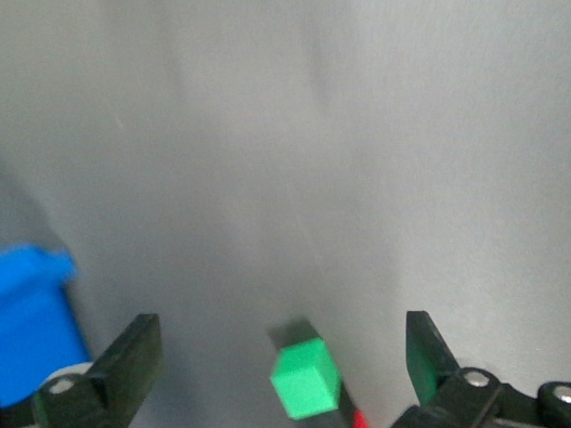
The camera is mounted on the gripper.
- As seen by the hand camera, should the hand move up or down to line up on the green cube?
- down
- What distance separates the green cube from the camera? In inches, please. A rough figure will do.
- 11 in
